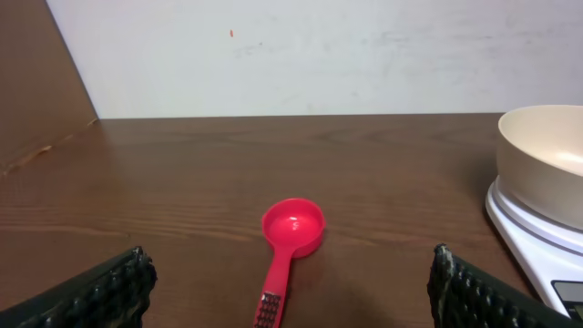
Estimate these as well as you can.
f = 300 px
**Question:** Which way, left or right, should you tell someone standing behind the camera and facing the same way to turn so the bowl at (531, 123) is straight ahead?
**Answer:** right

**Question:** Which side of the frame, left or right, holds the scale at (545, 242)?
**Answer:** right

